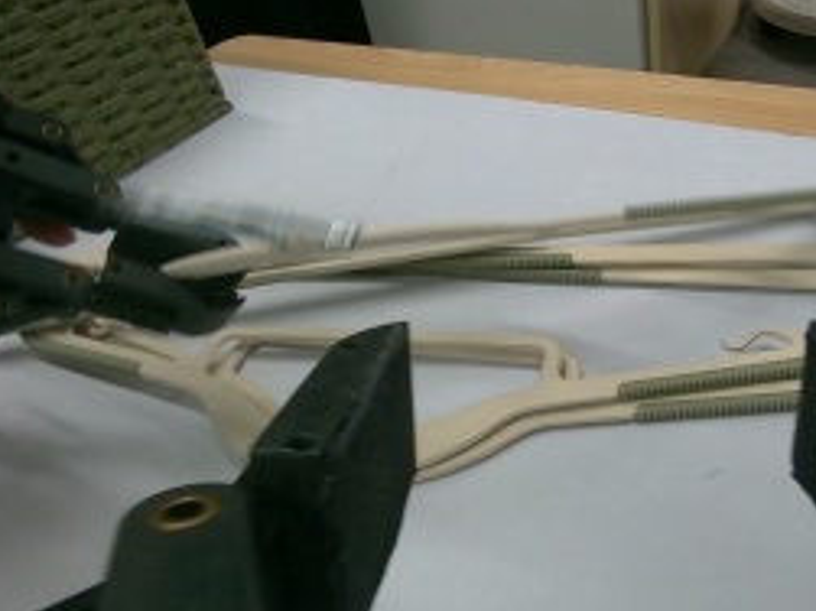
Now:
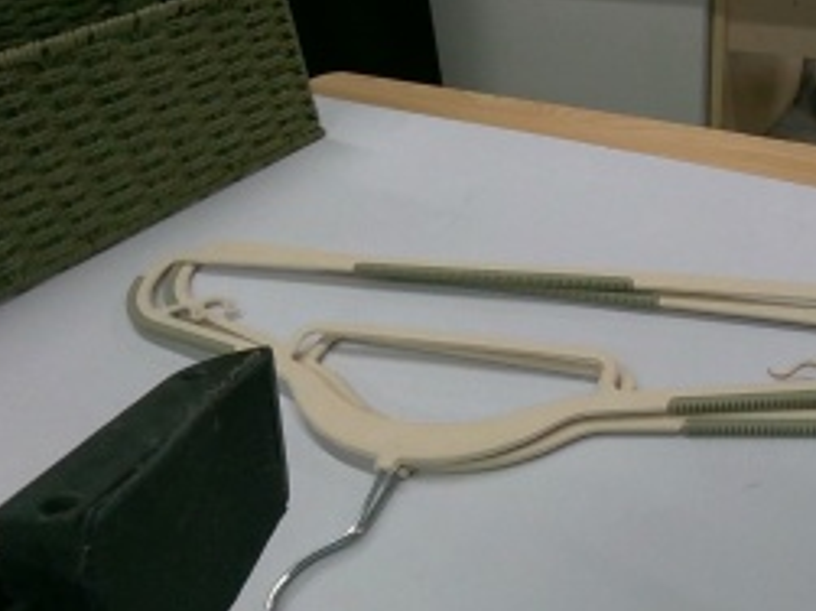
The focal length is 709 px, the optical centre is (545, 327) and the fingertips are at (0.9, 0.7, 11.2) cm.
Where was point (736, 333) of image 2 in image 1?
[686, 303]
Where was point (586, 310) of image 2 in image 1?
[526, 290]
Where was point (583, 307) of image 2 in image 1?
[523, 287]
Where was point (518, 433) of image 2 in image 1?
[461, 437]
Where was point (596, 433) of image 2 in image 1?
[543, 429]
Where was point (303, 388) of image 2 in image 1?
[218, 401]
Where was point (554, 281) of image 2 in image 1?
[488, 262]
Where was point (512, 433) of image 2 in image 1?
[454, 437]
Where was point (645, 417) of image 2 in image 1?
[594, 407]
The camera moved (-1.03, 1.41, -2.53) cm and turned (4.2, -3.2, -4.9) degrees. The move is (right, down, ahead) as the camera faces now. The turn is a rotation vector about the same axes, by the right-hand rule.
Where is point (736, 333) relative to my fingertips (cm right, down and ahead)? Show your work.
Match in image 1: (686, 303)
Lens distortion: small
With the camera's turn undone = (686, 303) rotated by (-4.2, 3.2, 4.9) degrees = (727, 369)
Disparity in y = 369 - 333 = 36 px
Pixels from centre = 369 - 327 = 42 px
Depth = (focal length * move down - pixels from centre * move ahead) / disparity = (709 * 1.41 - 42 * (-2.53)) / 36 = (999.69 - (-106.26)) / 36 = 1105.95 / 36 = 30.7 cm
Right of the camera = (x - centre x) * depth / focal length = (736 - 545) * 30.7 / 709 = 8.3 cm
Down from the camera = (y - centre y) * depth / focal length = (333 - 327) * 30.7 / 709 = 0.3 cm
Offset = (right, down, depth) - fingertips = (8.3, 0.3, 30.7) - (0.9, 0.7, 11.2) = (7.4, -0.4, 19.5) cm
Between the fingers? no
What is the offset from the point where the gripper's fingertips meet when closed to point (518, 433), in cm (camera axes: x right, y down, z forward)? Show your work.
Match in image 1: (461, 437)
Lens distortion: small
With the camera's turn undone = (461, 437) rotated by (-4.2, 3.2, 4.9) degrees = (489, 484)
Disparity in y = 484 - 433 = 51 px
Pixels from centre = 484 - 327 = 157 px
Depth = (focal length * move down - pixels from centre * move ahead) / disparity = (709 * 1.41 - 157 * (-2.53)) / 51 = (999.69 - (-397.21)) / 51 = 1396.9 / 51 = 27.4 cm
Right of the camera = (x - centre x) * depth / focal length = (518 - 545) * 27.4 / 709 = -1.0 cm
Down from the camera = (y - centre y) * depth / focal length = (433 - 327) * 27.4 / 709 = 4.1 cm
Offset = (right, down, depth) - fingertips = (-1.0, 4.1, 27.4) - (0.9, 0.7, 11.2) = (-1.9, 3.4, 16.2) cm
Between the fingers? no
